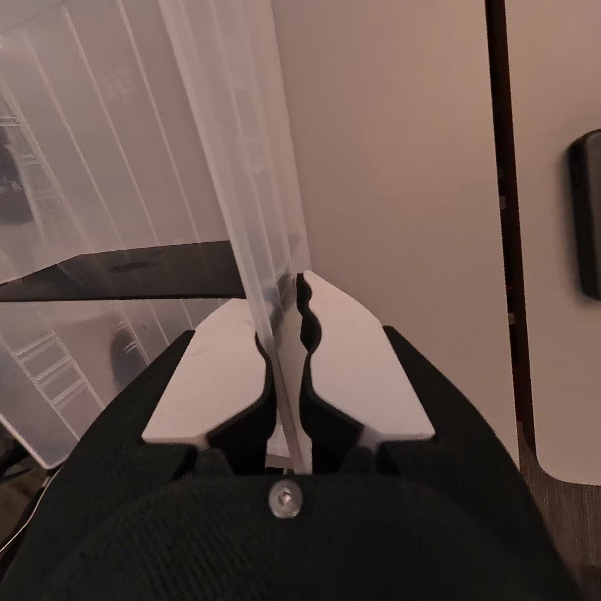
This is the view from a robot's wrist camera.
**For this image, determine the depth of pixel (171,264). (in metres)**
0.172 metres

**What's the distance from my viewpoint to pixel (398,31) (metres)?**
0.230 metres

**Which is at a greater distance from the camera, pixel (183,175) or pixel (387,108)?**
pixel (387,108)

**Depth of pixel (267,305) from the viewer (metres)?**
0.101 metres

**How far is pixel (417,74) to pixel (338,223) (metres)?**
0.128 metres

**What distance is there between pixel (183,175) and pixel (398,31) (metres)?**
0.206 metres

